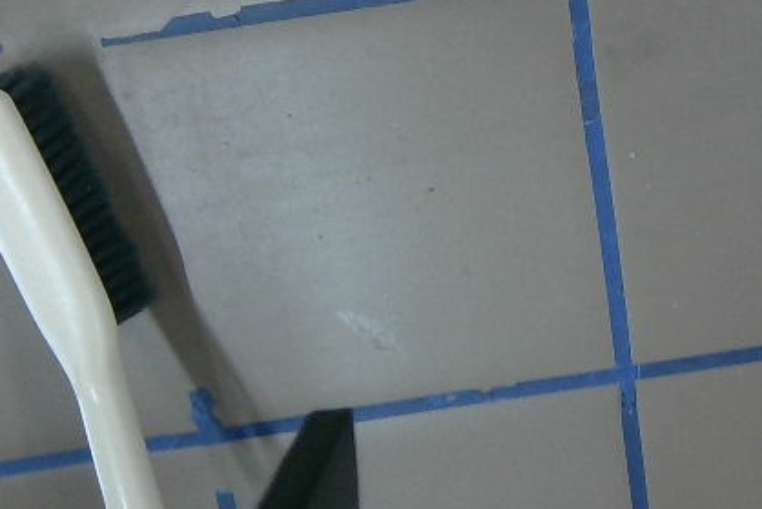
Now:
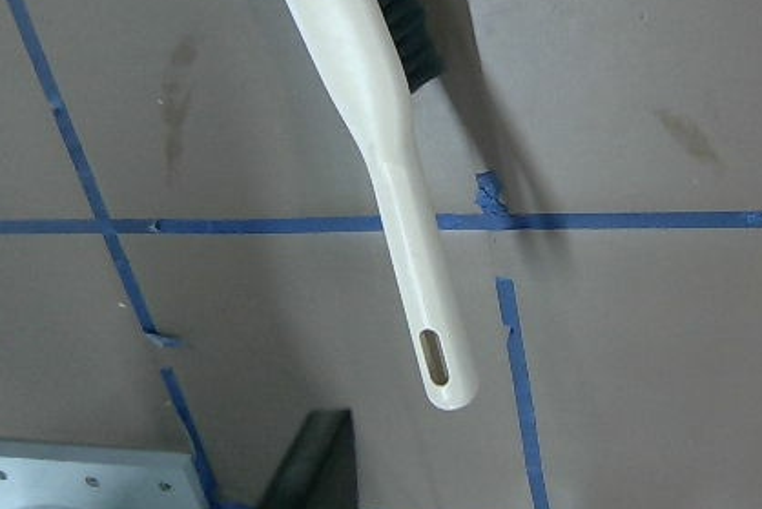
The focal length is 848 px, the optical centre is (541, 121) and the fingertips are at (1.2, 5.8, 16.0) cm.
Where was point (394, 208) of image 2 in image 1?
[101, 428]
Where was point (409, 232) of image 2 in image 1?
[115, 449]
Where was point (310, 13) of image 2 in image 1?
[21, 257]
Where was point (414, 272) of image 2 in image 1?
[120, 485]
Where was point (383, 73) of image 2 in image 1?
[88, 303]
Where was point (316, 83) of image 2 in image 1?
[27, 319]
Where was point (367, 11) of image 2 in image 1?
[73, 251]
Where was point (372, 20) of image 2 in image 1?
[78, 258]
